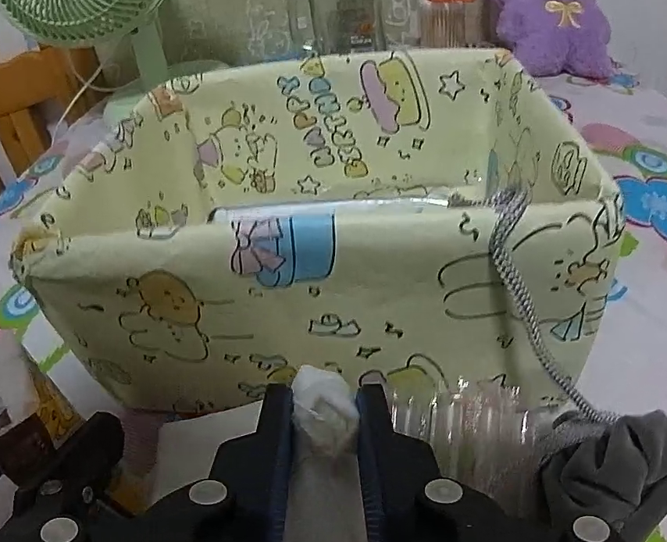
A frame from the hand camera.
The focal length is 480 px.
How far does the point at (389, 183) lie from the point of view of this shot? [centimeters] 27.1
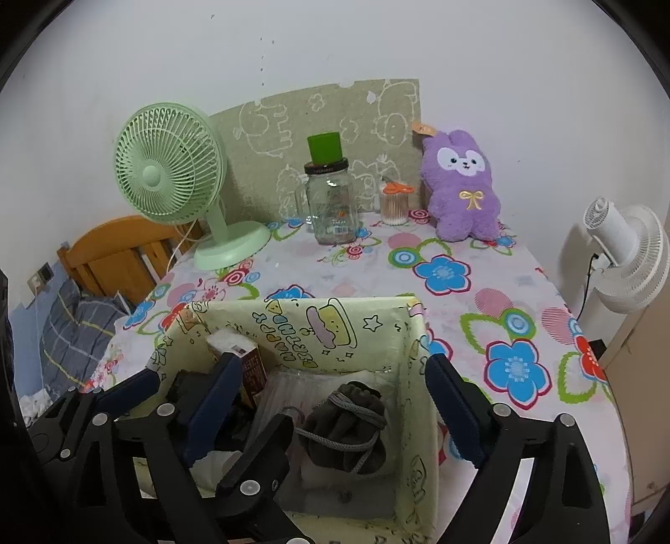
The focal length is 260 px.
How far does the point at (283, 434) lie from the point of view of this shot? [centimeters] 9.9
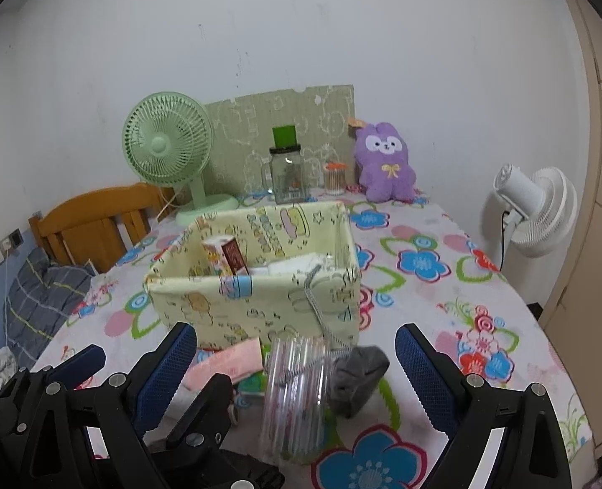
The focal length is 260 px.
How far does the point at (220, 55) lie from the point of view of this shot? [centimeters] 53.5
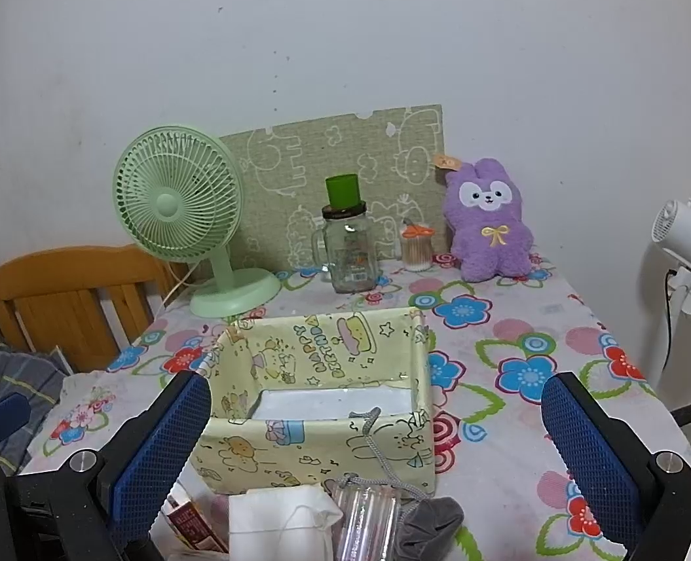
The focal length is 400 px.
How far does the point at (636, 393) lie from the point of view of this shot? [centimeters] 32.1
